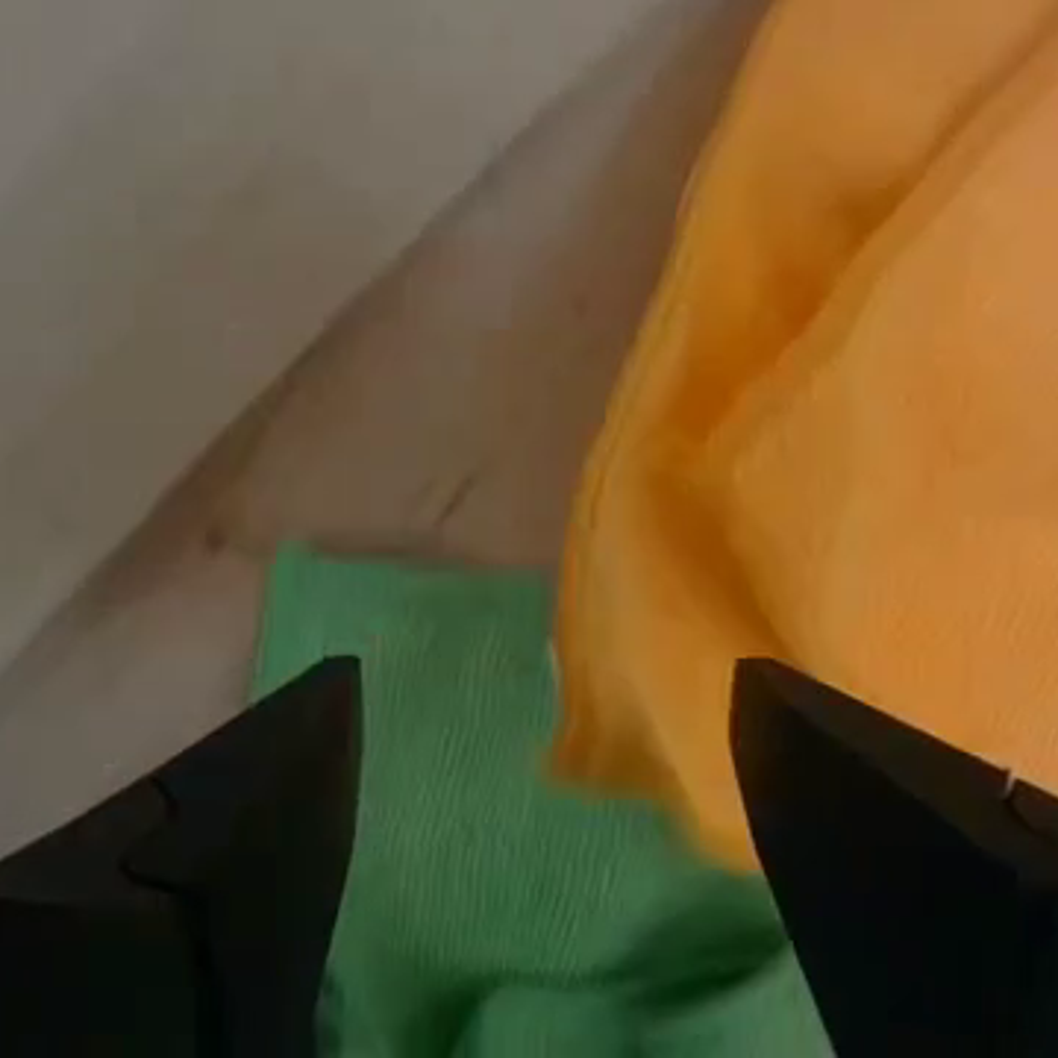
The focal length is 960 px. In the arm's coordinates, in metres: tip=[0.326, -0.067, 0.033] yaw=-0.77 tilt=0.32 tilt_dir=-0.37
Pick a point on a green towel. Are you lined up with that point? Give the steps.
Green towel: at (545, 936)
Spot straight below the gripper: (471, 614)
Offset right in the picture ≈ 0.010 m
Offset up in the picture ≈ -0.054 m
Picture right, in the arm's axes = (cos(yaw), sin(yaw)) = (cos(-0.77), sin(-0.77)) = (0.718, -0.696)
Picture up, in the arm's axes = (-sin(yaw), cos(yaw)) = (0.696, 0.718)
Move = offset right * picture right + offset up * picture up = 0.010 * (0.718, -0.696) + (-0.054) * (0.696, 0.718) = (-0.030, -0.046) m
Goal = tip + move = (0.326, -0.067) + (-0.030, -0.046) = (0.296, -0.113) m
Distance to move = sqrt((-0.030)^2 + (-0.046)^2) = 0.055 m
Lined up (within 0.02 m)? 0.055 >= 0.02, so no
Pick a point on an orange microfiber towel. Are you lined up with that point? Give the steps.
Orange microfiber towel: at (997, 465)
Spot straight below the gripper: (471, 614)
Offset right in the picture ≈ 0.083 m
Offset up in the picture ≈ 0.019 m
Picture right, in the arm's axes = (cos(yaw), sin(yaw)) = (cos(-0.77), sin(-0.77)) = (0.718, -0.696)
Picture up, in the arm's axes = (-sin(yaw), cos(yaw)) = (0.696, 0.718)
Move = offset right * picture right + offset up * picture up = 0.083 * (0.718, -0.696) + 0.019 * (0.696, 0.718) = (0.073, -0.044) m
Goal = tip + move = (0.326, -0.067) + (0.073, -0.044) = (0.399, -0.111) m
Distance to move = sqrt(0.073^2 + (-0.044)^2) = 0.085 m
Lined up (within 0.02 m)? 0.085 >= 0.02, so no
